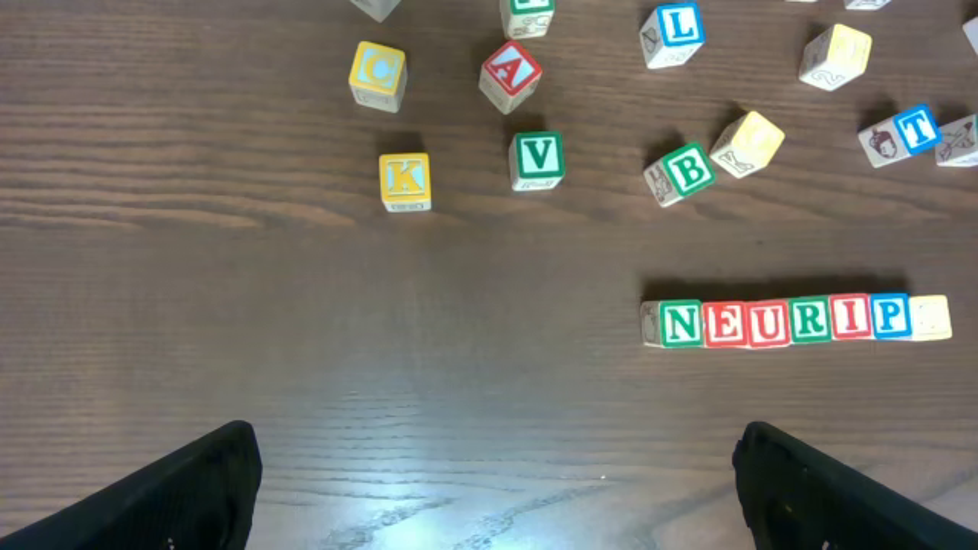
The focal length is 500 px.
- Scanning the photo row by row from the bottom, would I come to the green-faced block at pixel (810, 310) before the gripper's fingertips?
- No.
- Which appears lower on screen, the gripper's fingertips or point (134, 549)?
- Point (134, 549) is lower in the image.
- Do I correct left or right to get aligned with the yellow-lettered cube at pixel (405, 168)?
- The answer is left.
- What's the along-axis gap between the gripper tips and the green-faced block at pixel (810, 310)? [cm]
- Close to 21.6 cm.
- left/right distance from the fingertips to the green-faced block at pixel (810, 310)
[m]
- 0.214 m to the right, roughly.
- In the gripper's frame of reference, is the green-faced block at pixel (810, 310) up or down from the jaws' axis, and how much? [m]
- Move the gripper 0.094 m down.
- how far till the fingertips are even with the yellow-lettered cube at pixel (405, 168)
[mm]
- The yellow-lettered cube at pixel (405, 168): 234 mm.
